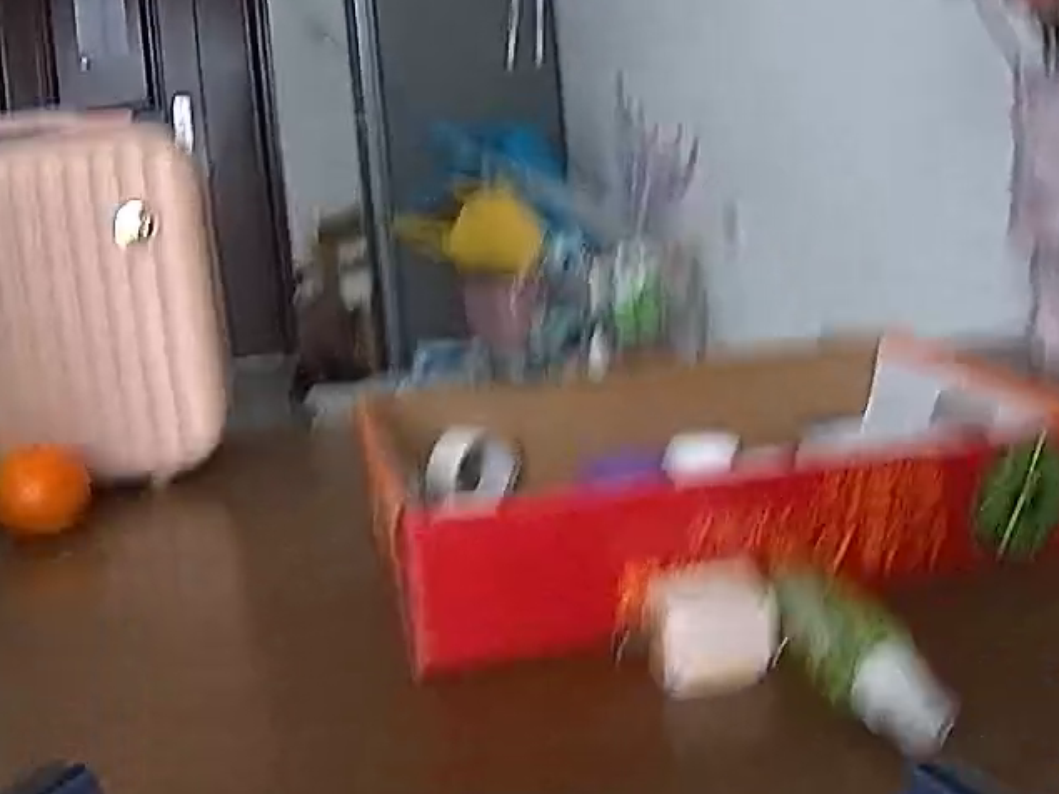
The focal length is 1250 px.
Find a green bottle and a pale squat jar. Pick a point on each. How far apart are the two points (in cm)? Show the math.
Green bottle: pixel (858, 661), depth ≈ 43.4 cm
Pale squat jar: pixel (711, 636), depth ≈ 47.0 cm
Gap in the image plane ≈ 4.9 cm
Depth gap = 47.0 − 43.4 = 3.6 cm
Distance = √(gap in the image plane² + depth gap²) = √(4.9² + 3.6²) = 6.1 cm
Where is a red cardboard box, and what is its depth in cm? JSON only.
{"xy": [732, 544], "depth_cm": 51.4}
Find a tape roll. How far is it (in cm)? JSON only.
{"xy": [469, 461], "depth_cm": 70.2}
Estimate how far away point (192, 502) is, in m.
0.753
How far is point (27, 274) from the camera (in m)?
0.743
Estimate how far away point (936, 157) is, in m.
1.513
